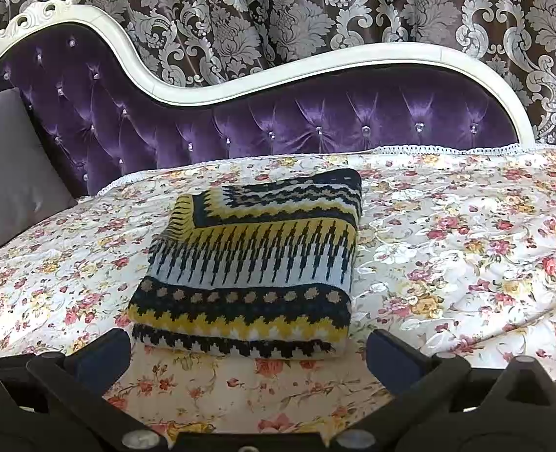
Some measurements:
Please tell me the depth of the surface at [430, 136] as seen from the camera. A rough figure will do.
approx. 58 cm
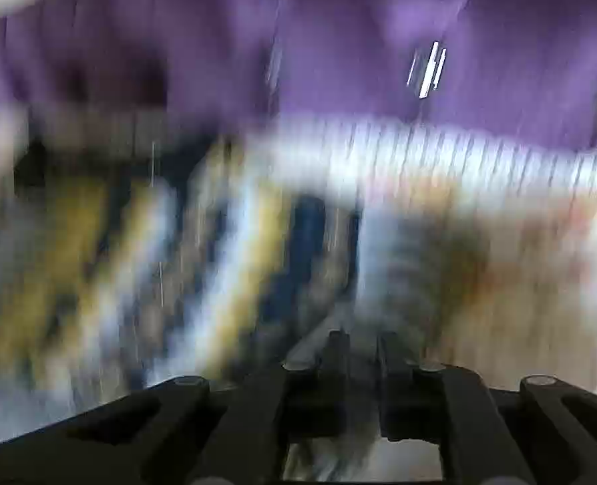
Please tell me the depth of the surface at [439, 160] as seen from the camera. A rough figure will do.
approx. 23 cm
